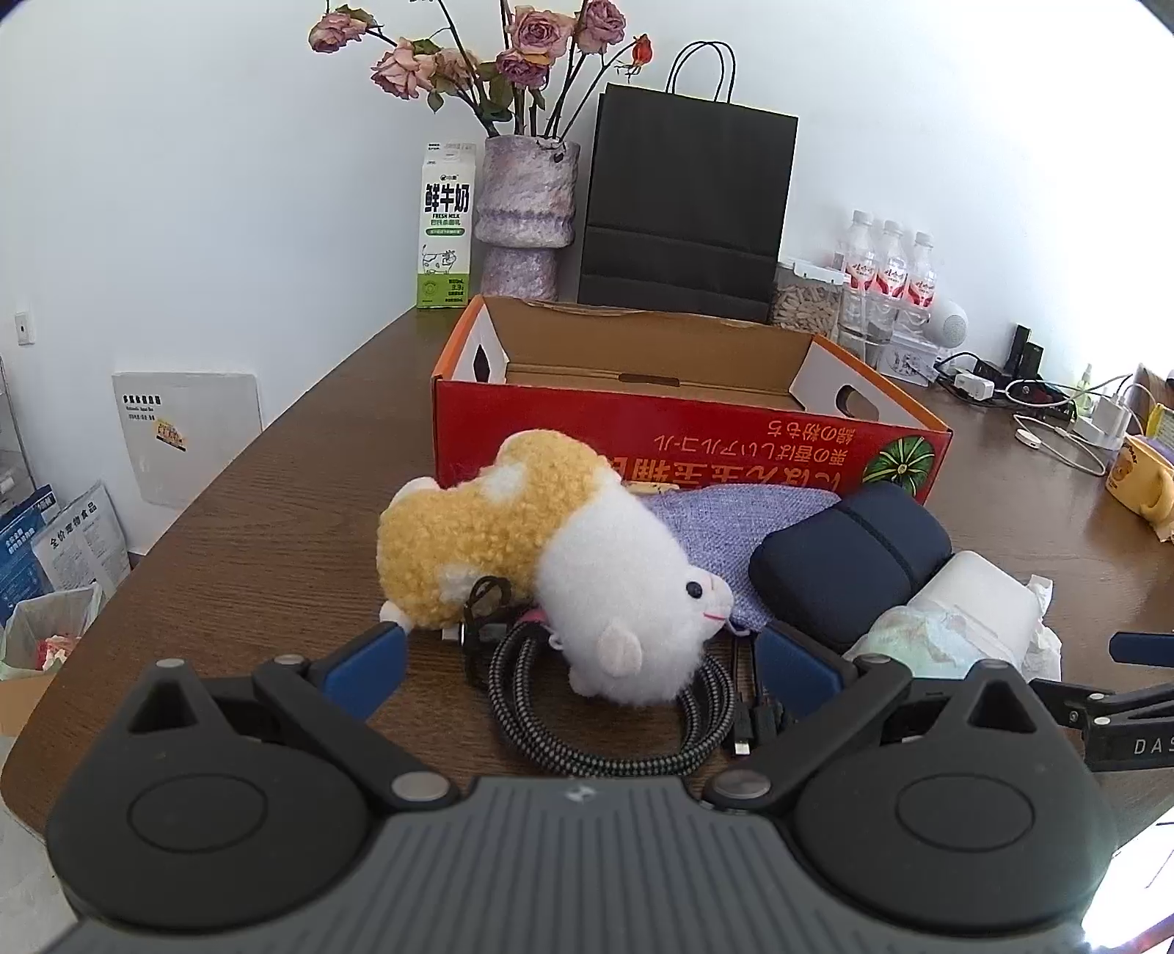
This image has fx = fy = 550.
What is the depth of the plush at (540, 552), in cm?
21.0
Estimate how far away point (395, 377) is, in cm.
46.8
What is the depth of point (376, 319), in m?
0.81
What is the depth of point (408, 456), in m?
0.35
